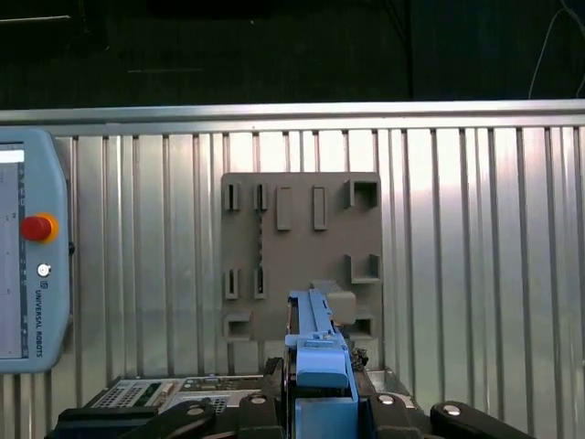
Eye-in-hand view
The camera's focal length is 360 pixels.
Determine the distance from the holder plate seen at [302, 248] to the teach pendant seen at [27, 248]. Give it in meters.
About 0.329 meters.
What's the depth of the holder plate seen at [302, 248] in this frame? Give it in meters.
About 0.467 meters.
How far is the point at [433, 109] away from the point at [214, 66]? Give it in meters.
About 1.024 meters.
